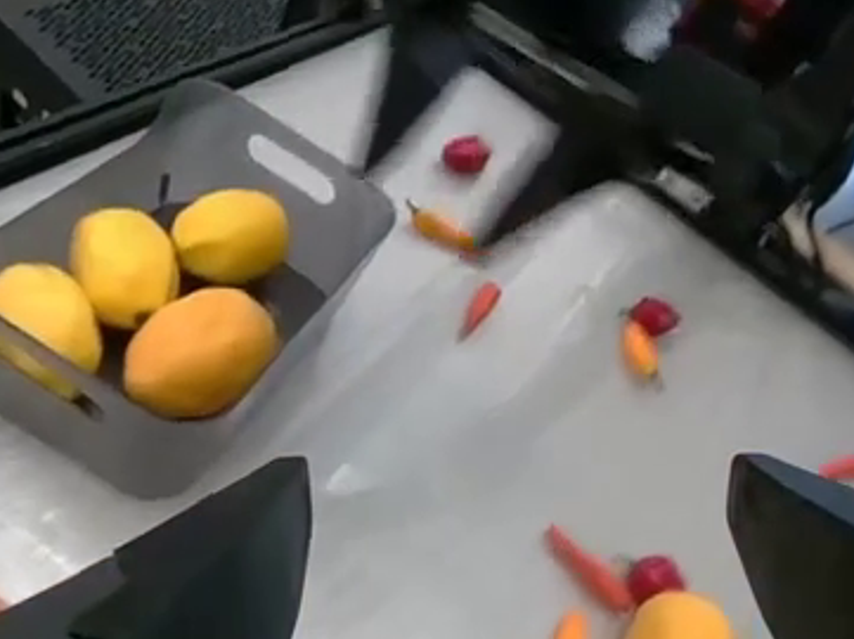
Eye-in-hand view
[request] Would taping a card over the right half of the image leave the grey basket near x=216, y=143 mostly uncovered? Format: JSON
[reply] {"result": "yes"}
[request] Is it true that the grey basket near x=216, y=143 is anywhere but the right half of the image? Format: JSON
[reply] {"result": "yes"}
